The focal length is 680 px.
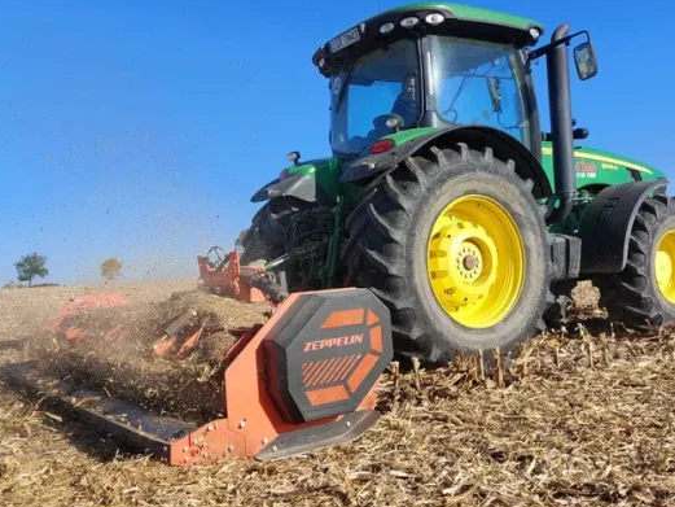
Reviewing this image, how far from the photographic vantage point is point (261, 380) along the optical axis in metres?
2.87

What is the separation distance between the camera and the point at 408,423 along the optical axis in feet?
10.1

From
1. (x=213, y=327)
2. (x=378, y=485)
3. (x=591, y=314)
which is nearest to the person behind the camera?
(x=378, y=485)

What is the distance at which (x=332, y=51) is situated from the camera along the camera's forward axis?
514 centimetres

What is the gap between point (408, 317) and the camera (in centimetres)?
360

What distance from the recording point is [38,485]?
2690mm

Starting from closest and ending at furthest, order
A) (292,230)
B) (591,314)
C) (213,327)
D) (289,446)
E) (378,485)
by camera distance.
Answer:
1. (378,485)
2. (289,446)
3. (213,327)
4. (292,230)
5. (591,314)

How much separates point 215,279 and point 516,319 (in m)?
1.88

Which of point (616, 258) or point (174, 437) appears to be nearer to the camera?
point (174, 437)

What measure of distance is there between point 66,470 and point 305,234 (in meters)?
2.20

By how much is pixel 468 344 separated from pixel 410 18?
86.0 inches

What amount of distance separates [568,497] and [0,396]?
356cm

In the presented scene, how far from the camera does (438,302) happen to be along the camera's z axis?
3.84m

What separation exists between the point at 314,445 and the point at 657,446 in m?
1.39

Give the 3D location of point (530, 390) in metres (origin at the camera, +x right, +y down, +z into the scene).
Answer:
(1.01, 0.72, 3.49)

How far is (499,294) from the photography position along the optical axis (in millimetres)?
4366

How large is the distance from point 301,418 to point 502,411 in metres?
0.99

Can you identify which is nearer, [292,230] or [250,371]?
[250,371]

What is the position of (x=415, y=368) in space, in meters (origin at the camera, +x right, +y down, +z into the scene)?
(0.42, 0.62, 3.62)

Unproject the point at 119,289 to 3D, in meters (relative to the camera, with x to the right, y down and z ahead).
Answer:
(-1.87, 0.32, 5.94)

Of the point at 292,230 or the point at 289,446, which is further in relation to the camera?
the point at 292,230

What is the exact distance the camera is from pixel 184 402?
10.1 ft

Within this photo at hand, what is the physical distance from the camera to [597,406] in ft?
10.3
